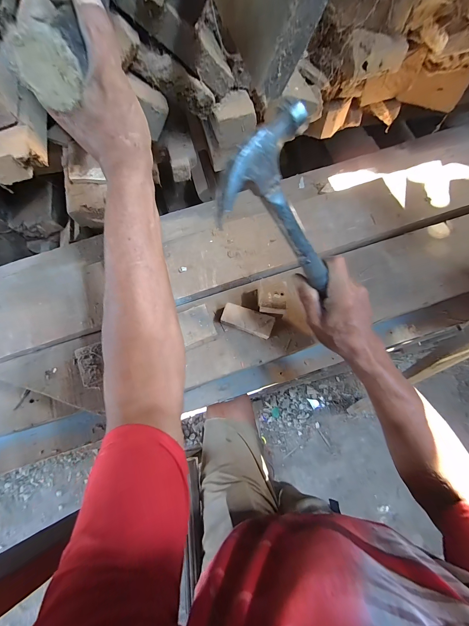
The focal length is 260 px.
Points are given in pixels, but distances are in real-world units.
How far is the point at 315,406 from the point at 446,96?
1.543 metres

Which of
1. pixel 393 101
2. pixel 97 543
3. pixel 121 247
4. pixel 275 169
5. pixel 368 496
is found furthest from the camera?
pixel 368 496

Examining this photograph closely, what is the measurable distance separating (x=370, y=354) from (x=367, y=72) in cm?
48.8

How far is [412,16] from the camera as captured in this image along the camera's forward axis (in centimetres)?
42.8

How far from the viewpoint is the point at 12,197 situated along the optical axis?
2.353 feet

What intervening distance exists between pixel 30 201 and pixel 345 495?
204.1cm

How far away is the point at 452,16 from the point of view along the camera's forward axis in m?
0.406

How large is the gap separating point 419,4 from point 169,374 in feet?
2.247

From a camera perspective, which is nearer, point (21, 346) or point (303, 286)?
point (303, 286)

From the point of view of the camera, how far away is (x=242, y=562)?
22.3 centimetres

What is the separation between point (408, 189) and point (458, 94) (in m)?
0.258

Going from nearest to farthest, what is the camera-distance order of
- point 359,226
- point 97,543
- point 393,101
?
point 97,543 → point 359,226 → point 393,101

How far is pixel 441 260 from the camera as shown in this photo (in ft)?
1.656

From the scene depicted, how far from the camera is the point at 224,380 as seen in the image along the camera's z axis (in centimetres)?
53.2

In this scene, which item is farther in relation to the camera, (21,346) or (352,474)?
(352,474)

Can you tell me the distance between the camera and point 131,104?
22.8 cm

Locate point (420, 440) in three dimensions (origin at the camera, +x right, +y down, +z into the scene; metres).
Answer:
(0.230, 0.157, 0.315)

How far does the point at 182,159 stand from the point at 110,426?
473 mm

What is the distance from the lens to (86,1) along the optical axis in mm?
199

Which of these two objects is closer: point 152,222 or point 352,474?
point 152,222

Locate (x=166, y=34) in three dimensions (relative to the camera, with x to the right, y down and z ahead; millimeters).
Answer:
(-89, -366, 341)

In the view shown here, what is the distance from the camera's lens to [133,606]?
5.95 inches

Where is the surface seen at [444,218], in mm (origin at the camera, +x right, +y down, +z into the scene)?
(429, -193, 525)
